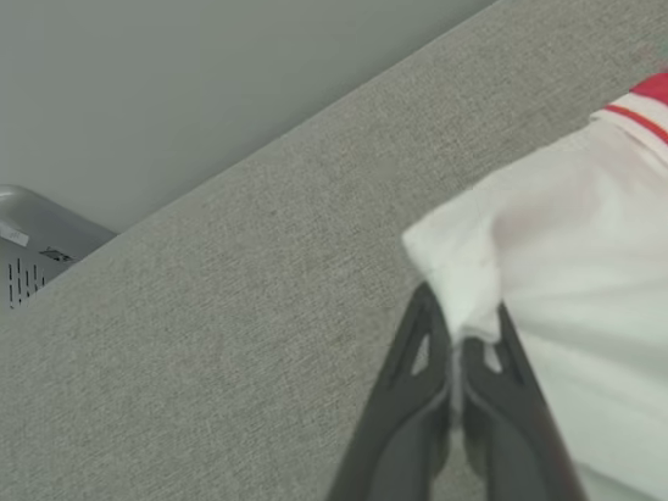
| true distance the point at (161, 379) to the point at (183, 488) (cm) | 4.3 |
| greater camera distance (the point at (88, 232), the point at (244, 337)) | point at (88, 232) |
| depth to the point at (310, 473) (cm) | 18.6 |
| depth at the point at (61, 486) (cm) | 23.3 |
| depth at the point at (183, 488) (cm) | 20.6 |
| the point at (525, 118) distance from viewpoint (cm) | 21.1 |
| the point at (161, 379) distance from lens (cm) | 23.1 |
